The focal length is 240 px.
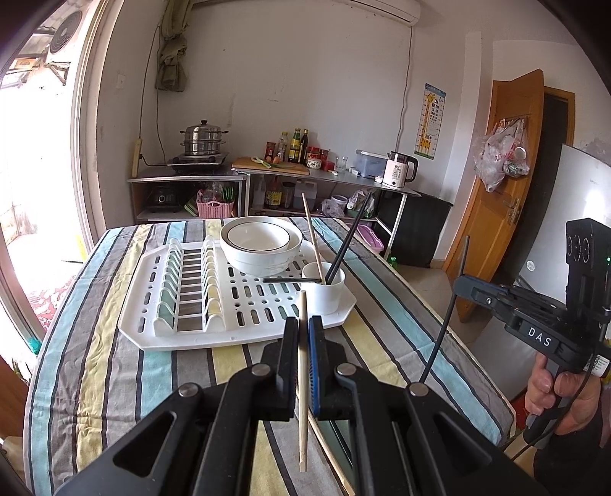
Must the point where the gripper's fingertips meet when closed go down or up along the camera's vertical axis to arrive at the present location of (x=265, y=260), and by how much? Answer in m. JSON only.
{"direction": "up", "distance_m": 0.038}

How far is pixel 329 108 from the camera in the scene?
1.436 m

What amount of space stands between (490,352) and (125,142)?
7.646 feet

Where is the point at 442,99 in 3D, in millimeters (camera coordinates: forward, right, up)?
(1404, 1225, 1430)

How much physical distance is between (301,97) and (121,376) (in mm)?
1774

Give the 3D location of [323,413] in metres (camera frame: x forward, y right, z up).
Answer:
(0.066, 0.007, -0.050)

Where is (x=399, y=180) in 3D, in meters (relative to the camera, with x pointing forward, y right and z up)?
(1.333, 0.618, 0.517)

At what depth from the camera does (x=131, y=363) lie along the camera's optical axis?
0.236 metres

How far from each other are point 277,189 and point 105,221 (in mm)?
1147

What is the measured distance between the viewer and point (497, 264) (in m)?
1.149

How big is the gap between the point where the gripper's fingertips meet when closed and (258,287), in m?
0.299

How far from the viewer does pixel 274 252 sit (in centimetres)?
39.2

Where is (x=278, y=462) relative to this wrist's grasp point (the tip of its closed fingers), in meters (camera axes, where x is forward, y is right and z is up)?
(0.048, -0.024, -0.174)

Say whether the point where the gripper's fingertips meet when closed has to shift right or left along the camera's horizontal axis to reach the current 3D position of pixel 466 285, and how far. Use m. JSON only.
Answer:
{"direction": "right", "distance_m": 0.143}

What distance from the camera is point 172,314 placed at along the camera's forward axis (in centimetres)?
31.1

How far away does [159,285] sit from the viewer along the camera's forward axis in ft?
1.203

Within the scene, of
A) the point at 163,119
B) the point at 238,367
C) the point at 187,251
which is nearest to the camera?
the point at 238,367

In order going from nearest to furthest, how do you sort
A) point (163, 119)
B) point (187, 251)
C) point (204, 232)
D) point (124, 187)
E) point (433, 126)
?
point (187, 251)
point (204, 232)
point (124, 187)
point (163, 119)
point (433, 126)

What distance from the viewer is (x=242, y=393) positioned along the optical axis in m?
0.066

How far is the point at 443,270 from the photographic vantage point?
2.075m

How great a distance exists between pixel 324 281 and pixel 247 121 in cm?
152.7

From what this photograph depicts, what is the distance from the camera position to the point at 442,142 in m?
1.637

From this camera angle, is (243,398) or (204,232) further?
(204,232)

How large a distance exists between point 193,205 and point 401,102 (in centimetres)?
173.3

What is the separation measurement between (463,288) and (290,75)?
1749 mm

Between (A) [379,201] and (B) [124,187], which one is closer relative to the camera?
(B) [124,187]

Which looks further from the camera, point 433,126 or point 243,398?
point 433,126
